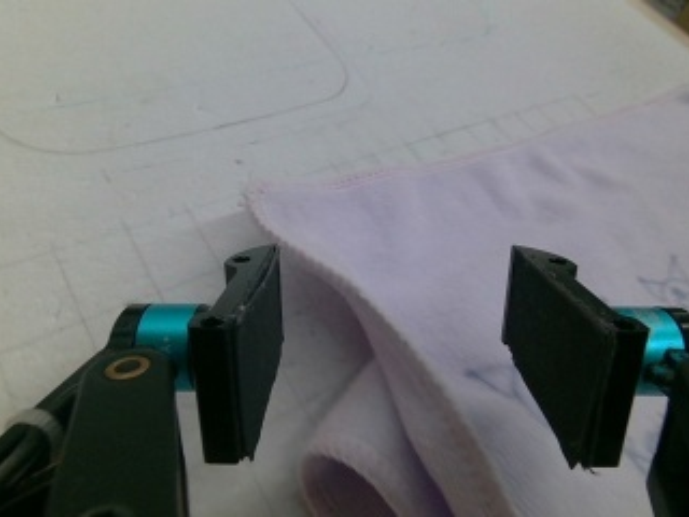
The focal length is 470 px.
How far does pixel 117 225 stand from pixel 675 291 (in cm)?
22.1

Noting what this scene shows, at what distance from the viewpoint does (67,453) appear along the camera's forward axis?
0.169ft

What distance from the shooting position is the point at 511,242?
0.609 ft

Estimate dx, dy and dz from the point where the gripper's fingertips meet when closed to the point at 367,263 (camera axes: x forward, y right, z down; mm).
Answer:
(43, -3, -6)

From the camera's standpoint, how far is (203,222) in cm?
15.1

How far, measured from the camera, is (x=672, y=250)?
0.706 feet

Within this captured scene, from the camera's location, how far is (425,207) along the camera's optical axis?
0.18 m

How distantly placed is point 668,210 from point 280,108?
19.8cm

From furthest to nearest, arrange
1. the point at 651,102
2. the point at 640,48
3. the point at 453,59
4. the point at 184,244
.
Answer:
the point at 640,48 → the point at 651,102 → the point at 453,59 → the point at 184,244

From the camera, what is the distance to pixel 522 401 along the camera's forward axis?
5.29 inches

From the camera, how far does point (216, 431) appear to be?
7.2 cm

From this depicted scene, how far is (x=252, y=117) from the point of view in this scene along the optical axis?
0.18 metres

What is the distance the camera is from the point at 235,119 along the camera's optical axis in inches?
7.13

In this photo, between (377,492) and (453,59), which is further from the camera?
(453,59)

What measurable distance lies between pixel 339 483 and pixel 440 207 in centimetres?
11.8

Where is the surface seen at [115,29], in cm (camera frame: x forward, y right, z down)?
(19.0, -9.4, -9.4)

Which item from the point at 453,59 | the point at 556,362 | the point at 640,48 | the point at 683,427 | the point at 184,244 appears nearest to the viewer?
the point at 683,427

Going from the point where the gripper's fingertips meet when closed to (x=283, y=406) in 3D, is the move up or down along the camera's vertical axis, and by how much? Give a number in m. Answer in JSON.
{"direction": "down", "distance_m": 0.032}

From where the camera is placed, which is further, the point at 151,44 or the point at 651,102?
the point at 651,102

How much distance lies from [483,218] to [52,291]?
5.95 inches

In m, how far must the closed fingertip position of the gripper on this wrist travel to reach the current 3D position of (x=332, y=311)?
0.03

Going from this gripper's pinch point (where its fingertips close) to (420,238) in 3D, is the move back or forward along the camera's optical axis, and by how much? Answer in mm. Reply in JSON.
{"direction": "forward", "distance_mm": 59}

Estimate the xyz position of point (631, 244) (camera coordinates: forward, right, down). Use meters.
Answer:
(0.209, 0.130, -0.006)

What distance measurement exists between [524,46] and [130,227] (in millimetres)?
262

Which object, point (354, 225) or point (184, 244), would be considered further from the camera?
point (354, 225)

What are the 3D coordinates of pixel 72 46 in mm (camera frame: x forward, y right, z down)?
(178, -104, -81)

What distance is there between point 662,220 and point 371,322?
0.20 metres
